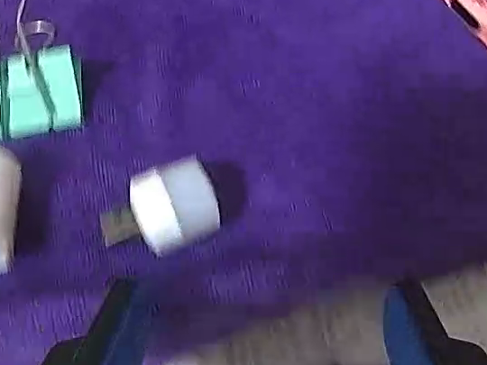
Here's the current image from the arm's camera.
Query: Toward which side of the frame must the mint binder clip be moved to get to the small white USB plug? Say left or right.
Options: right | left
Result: right
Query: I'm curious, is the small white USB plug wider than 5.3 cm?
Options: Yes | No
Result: No
